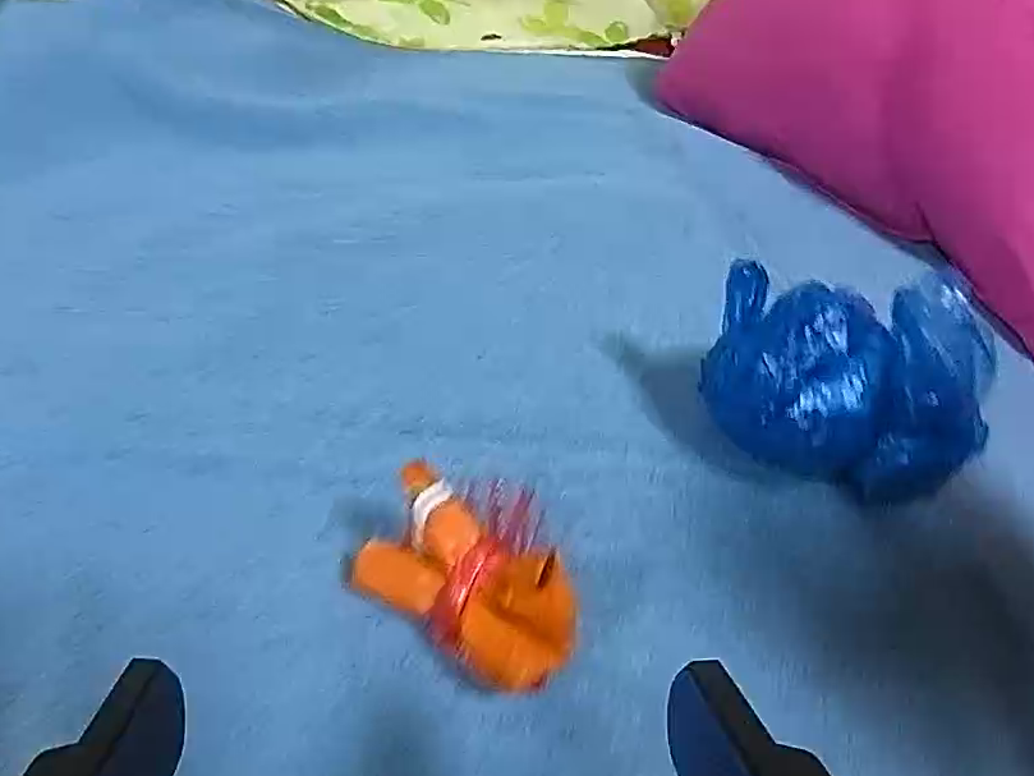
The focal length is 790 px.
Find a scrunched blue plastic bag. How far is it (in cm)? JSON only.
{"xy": [851, 389], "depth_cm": 22.0}
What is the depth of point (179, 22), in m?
0.490
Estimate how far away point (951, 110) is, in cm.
32.6
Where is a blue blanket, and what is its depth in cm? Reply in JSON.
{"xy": [193, 306], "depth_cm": 33.5}
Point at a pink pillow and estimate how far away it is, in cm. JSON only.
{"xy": [960, 88], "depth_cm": 31.8}
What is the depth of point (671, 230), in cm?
37.9
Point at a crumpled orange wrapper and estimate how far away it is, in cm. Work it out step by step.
Location: (468, 593)
Endpoints: (408, 517), (574, 643)
Apparent size = sqrt((574 - 408)**2 + (643 - 517)**2) = 208 px
True size ~ 5.8 cm
Depth = focal length * true size / apparent size = 790 * 5.8 / 208 = 22.0 cm
